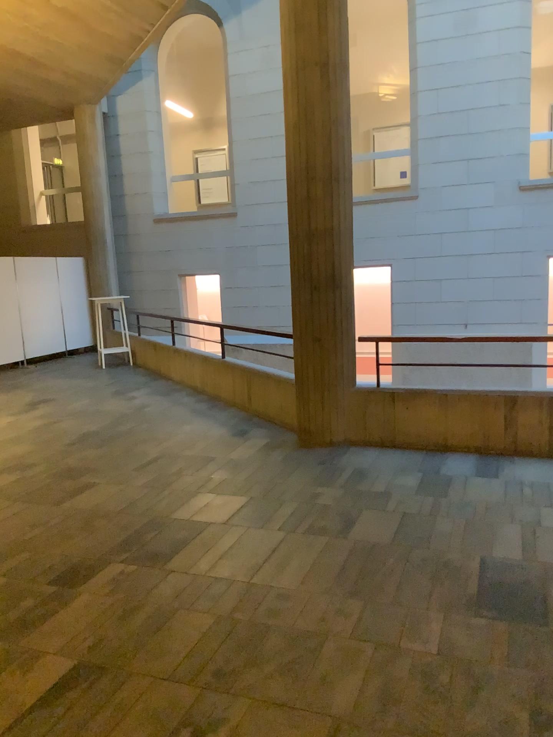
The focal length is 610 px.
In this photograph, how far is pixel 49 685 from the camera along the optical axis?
7.59ft

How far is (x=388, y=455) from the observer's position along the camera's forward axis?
16.0 feet

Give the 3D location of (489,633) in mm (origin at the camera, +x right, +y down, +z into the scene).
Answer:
(875, 1114, 2494)

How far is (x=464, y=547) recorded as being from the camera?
3.24 metres

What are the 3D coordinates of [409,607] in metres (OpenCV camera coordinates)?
(0.59, 1.09, 2.70)

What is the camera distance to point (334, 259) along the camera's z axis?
16.3 feet

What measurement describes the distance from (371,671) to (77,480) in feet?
9.50

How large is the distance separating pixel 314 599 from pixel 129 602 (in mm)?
861

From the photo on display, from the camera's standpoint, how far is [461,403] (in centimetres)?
499

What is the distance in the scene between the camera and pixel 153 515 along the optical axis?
3.85 m

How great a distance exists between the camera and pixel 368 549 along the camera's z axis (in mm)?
3260

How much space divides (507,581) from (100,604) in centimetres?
191

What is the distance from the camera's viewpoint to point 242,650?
2455 millimetres

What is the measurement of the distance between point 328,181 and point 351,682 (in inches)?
146

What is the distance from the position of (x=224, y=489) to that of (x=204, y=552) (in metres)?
0.95

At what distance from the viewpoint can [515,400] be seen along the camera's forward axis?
4836 mm

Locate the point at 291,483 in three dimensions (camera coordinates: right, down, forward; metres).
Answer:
(0.11, 0.87, 4.32)

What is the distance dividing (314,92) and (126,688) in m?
4.32
